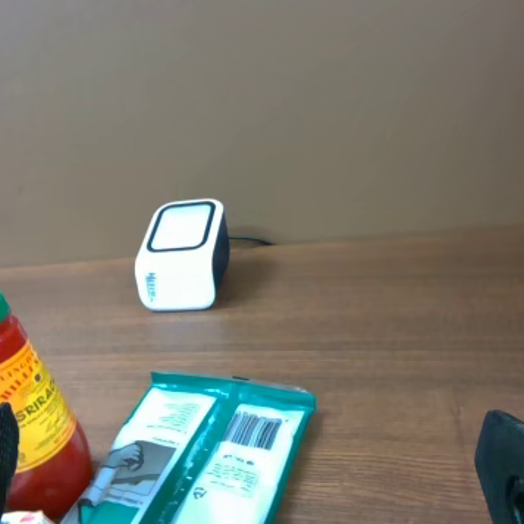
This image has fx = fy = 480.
jaw tips to the pale green packet near (195, 470) forward along the approach axis: 5.8 inches.
lateral gap from the gripper to the pale green packet near (195, 470): Left by 1.3 inches.
